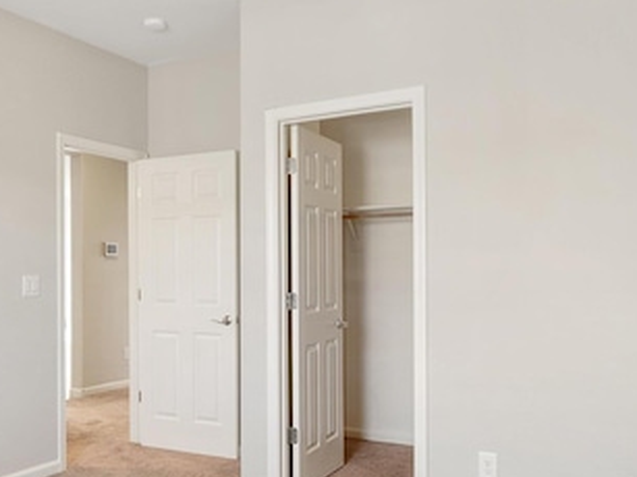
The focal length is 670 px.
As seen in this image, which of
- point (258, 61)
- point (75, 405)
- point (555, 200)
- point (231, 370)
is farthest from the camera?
point (75, 405)

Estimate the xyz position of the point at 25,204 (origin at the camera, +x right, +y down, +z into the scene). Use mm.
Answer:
(-1780, -212, 3844)

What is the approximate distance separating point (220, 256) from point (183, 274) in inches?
12.9

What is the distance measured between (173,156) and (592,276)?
2924mm

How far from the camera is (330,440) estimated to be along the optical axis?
4155 millimetres

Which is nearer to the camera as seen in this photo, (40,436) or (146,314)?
(40,436)

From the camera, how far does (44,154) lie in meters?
4.02

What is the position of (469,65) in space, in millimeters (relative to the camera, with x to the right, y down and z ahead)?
(664, -783, 3313)

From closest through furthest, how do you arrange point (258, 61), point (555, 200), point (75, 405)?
1. point (555, 200)
2. point (258, 61)
3. point (75, 405)

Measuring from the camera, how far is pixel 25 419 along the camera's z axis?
12.3 ft

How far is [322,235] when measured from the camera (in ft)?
13.5

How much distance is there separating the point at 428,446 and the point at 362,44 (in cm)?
201

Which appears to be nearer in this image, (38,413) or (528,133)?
(528,133)

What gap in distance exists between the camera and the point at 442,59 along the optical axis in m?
3.36

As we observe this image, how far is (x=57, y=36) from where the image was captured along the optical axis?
4167 millimetres

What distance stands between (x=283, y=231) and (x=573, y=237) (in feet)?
4.58

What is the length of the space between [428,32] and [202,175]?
187cm

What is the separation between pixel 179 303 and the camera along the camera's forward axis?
4.61m

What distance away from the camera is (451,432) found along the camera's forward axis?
10.7ft

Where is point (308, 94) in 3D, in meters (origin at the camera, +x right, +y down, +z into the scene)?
(-0.08, -0.75, 3.62)

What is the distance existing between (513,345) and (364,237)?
2181mm

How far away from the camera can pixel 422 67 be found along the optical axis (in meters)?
3.40

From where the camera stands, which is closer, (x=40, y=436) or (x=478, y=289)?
(x=478, y=289)
